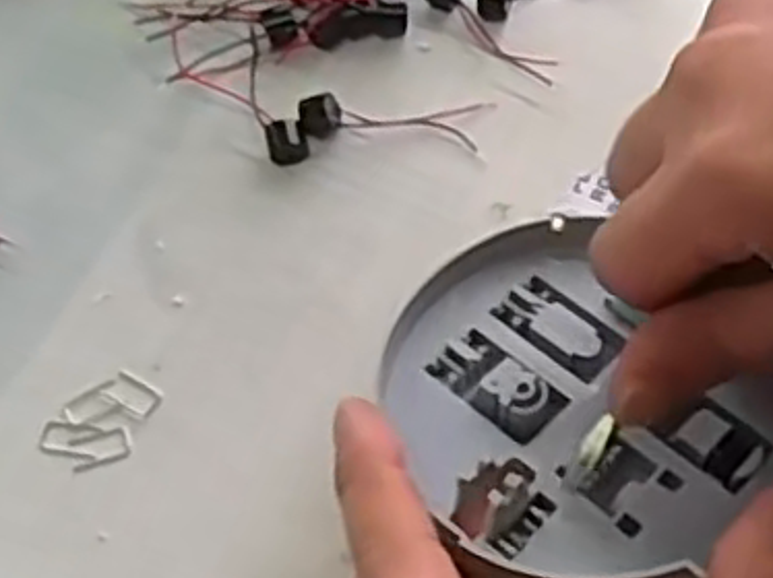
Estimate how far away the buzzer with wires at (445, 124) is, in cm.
35.9
